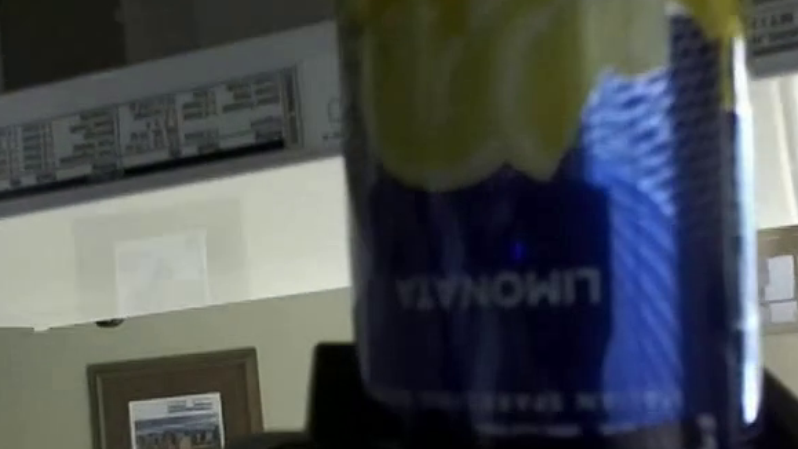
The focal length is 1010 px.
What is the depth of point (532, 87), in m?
0.123
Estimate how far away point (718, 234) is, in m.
0.128
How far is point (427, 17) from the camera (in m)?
0.128
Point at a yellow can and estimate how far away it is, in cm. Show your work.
Position in the image: (546, 112)
Opposite edges: (350, 212), (748, 199)
Span in the image = √((748 - 350)² + (212 - 199)²) = 398 px
True span ≈ 5.2 cm
Distance = focal length · true span / span in the image = 1010 · 5.2 / 398 = 13.2 cm
